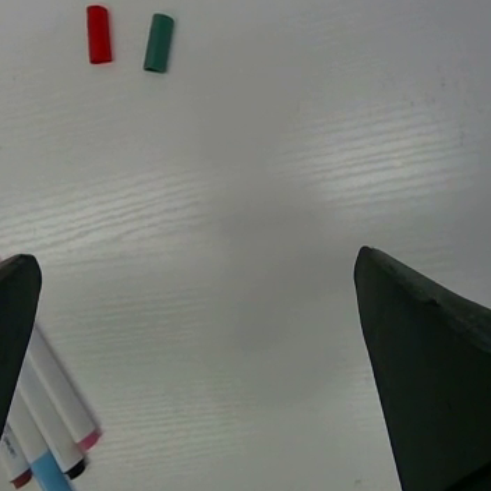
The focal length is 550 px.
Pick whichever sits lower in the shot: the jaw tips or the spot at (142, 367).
the spot at (142, 367)
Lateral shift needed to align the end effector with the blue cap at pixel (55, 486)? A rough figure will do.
8 cm to the left
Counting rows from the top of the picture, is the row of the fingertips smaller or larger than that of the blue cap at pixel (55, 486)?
smaller
